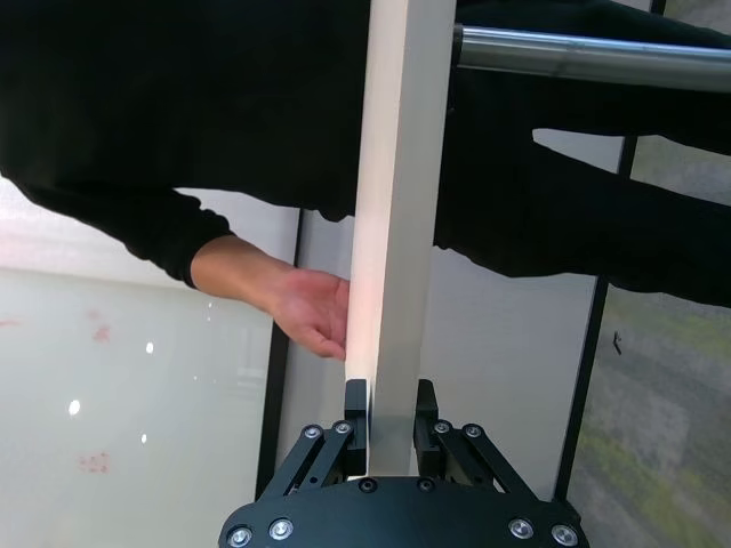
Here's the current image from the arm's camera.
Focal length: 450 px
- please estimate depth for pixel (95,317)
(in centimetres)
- approximately 133.0 centimetres
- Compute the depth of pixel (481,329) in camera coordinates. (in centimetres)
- approximately 143.9 centimetres
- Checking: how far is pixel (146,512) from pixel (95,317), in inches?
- approximately 25.6 inches
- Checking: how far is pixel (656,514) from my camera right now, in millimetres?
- approximately 1144 millimetres
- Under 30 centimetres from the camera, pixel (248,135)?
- no
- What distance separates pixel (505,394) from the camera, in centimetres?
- approximately 148.1 centimetres
